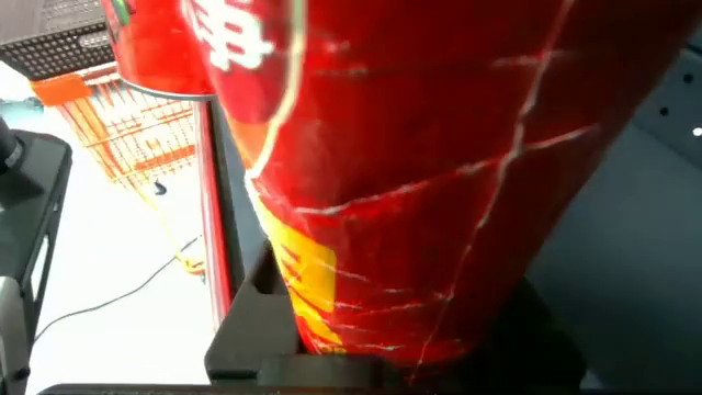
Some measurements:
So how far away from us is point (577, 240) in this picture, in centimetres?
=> 20
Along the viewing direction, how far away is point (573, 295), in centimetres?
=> 18
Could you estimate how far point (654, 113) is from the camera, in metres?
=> 0.23
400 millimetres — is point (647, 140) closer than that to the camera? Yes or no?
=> Yes.
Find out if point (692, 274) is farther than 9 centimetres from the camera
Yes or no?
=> Yes.
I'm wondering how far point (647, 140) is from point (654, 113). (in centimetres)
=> 2
